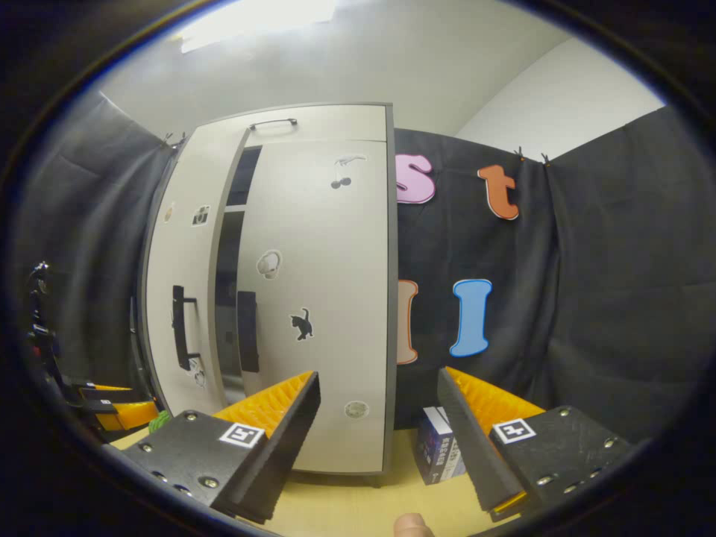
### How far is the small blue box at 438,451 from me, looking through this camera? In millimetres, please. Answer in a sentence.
The small blue box at 438,451 lies at roughly 380 millimeters from the camera.

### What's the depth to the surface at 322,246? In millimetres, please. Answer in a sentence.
The camera is separated from the surface at 322,246 by 391 millimeters.

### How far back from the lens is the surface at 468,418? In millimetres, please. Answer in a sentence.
The camera's distance to the surface at 468,418 comes out to 77 millimeters.

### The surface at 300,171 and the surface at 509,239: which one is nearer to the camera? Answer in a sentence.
Weighing the surface at 300,171 against the surface at 509,239 for camera distance, the nearer is the surface at 300,171.

